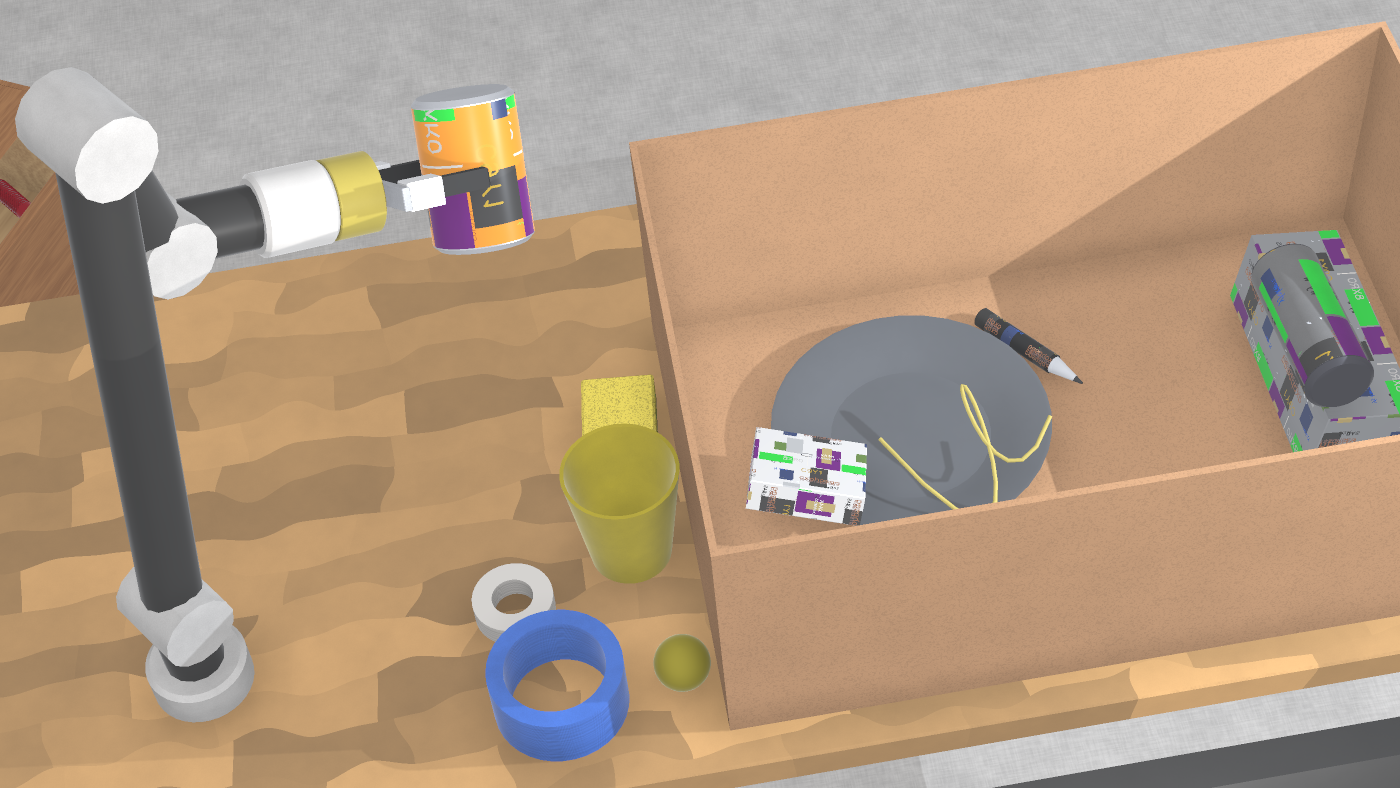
1. From this vantage point, how far off is pixel (553, 280)?
2.08 metres.
2. From this vantage point, how far off is the plate at (920, 411)?
1.95 metres.
3. From this vantage point, how far off is pixel (1249, 35)?
3.39 metres.
4. From this vantage point, how far off is the box at (807, 476)?
1.85 metres.
